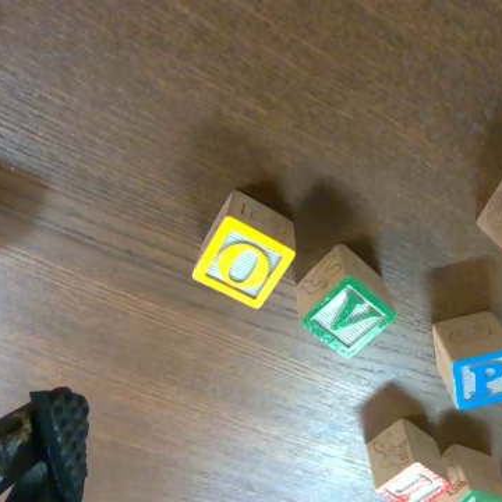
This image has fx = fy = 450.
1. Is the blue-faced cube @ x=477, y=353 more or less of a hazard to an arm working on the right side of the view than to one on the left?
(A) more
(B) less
(A)
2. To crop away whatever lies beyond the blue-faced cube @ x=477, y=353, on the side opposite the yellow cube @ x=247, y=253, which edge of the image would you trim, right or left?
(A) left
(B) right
(B)
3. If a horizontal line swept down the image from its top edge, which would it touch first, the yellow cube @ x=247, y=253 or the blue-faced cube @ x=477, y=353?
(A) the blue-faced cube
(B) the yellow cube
(B)
